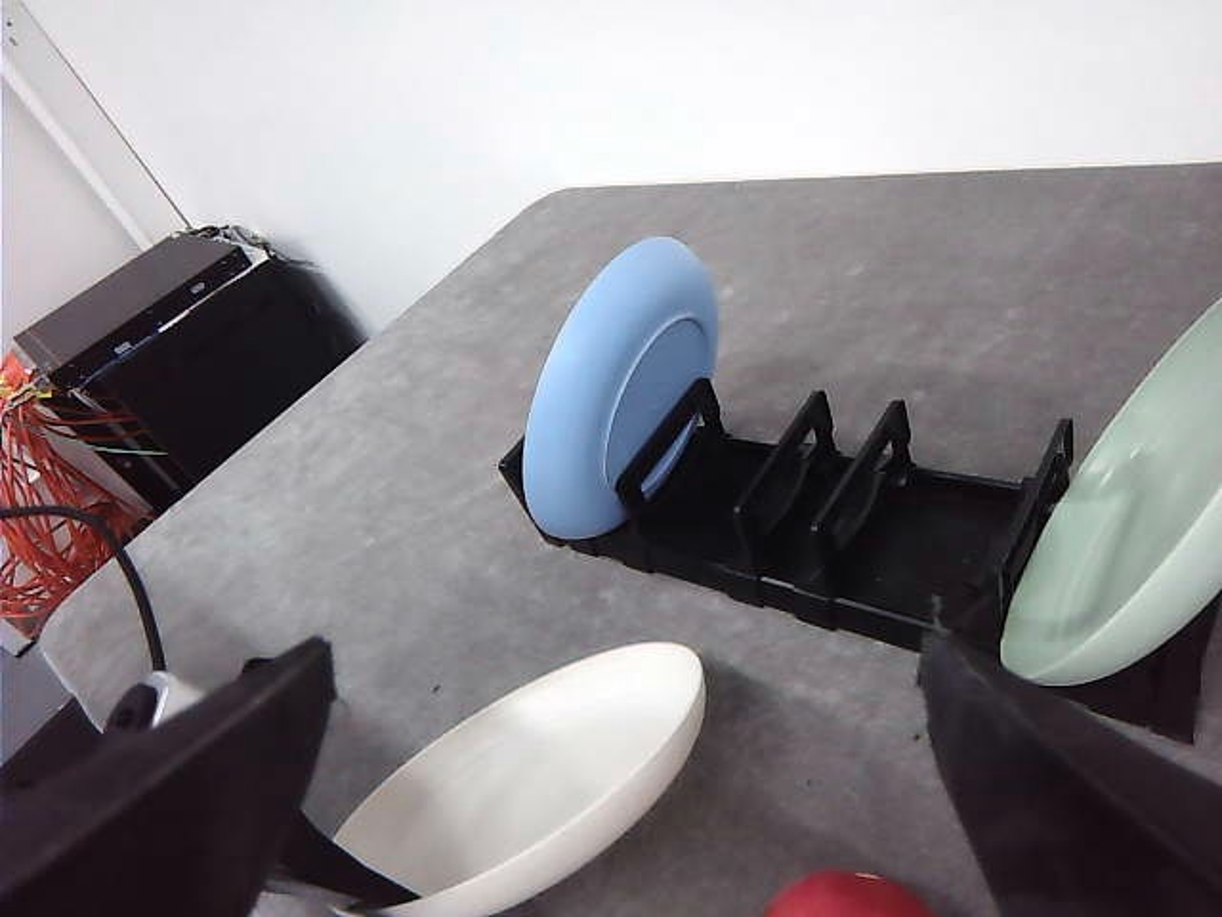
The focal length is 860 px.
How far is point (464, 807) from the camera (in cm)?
43.4
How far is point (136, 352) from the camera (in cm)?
160.2
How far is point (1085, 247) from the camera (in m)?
0.636
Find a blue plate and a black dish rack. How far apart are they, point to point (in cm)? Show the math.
Blue plate: pixel (621, 388), depth ≈ 48.0 cm
Black dish rack: pixel (821, 545), depth ≈ 44.8 cm
Difference across the image ≈ 13.4 cm
Depth difference = 48.0 - 44.8 = 3.2 cm
Straight-line distance = √(difference across the image² + depth difference²) = √(13.4² + 3.2²) = 13.8 cm
